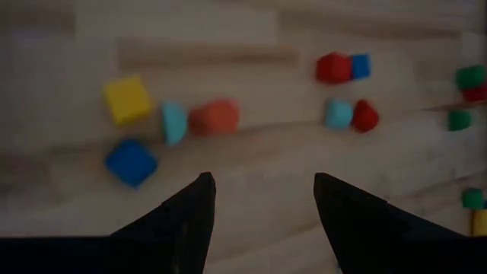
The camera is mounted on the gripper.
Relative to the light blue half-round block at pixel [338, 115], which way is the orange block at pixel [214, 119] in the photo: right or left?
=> left
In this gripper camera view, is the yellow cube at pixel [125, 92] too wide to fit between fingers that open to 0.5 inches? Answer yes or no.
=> yes
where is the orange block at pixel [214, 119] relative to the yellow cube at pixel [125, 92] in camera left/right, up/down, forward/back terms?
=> 2.8 inches to the right, then 0.8 inches down, then 0.1 inches forward
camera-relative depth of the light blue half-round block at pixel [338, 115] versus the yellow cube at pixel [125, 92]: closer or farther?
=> farther
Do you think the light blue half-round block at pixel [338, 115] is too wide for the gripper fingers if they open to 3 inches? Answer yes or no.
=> no
